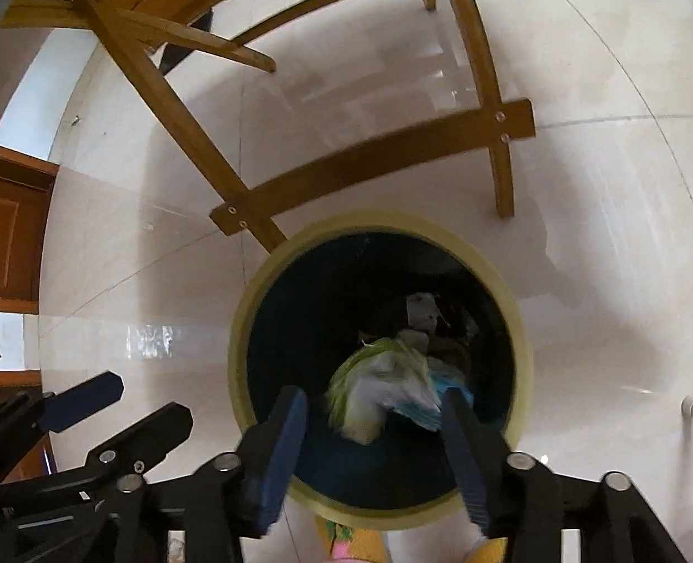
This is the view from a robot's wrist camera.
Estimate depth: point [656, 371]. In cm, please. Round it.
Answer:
Approx. 32 cm
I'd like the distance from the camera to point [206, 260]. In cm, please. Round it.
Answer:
Approx. 65 cm
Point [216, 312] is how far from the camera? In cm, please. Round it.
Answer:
Approx. 63 cm
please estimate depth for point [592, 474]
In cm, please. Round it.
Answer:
Approx. 34 cm
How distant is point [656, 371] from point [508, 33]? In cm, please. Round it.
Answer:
Approx. 63 cm
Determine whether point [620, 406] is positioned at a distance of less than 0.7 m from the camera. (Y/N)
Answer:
Y
